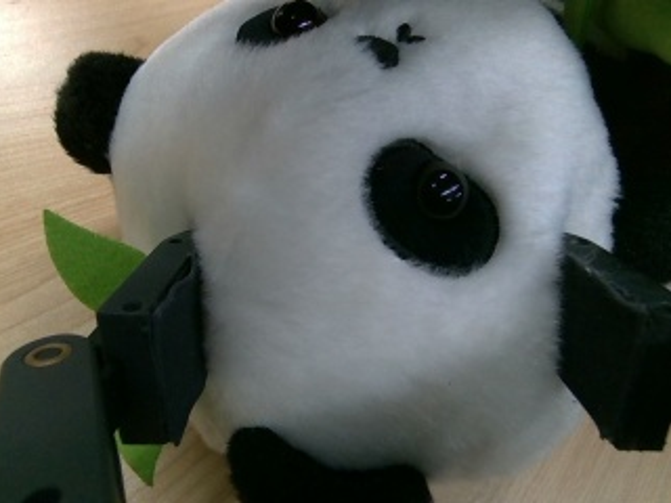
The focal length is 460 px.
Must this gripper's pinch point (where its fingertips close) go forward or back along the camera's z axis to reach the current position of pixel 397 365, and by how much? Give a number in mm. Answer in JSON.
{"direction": "back", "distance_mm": 30}

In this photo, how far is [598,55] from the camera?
0.104m

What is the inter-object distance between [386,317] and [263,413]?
0.091 feet

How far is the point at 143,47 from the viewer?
0.696 feet

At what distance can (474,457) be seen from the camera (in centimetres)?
8.3

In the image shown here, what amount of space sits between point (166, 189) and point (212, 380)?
0.042 meters

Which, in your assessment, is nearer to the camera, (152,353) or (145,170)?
(152,353)

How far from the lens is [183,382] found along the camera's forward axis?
75mm

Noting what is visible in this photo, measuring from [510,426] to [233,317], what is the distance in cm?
5.4

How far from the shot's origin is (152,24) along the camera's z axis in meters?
0.223

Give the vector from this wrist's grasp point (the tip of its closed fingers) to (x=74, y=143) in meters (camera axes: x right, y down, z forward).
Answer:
(-0.082, -0.033, 0.015)

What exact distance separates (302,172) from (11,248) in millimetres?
112

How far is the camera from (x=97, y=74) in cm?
12.3

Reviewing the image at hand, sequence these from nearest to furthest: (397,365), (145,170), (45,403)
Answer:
1. (45,403)
2. (397,365)
3. (145,170)

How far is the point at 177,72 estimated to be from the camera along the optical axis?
106mm

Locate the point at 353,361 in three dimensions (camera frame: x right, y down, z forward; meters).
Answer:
(0.003, 0.018, 0.075)

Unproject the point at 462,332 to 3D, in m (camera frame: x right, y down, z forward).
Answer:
(0.021, 0.013, 0.076)

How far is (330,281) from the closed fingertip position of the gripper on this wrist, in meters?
0.029

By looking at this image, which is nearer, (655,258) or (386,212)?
(386,212)

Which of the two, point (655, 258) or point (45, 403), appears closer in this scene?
point (45, 403)

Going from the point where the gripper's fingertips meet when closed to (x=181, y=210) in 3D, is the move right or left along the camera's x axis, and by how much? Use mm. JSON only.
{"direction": "left", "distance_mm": 40}

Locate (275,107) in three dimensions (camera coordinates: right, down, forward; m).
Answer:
(-0.012, -0.029, 0.093)

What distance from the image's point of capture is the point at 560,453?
160 mm

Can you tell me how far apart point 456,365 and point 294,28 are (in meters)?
0.079

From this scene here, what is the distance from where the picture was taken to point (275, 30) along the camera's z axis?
4.02 inches

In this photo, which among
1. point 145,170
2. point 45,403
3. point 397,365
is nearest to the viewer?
point 45,403
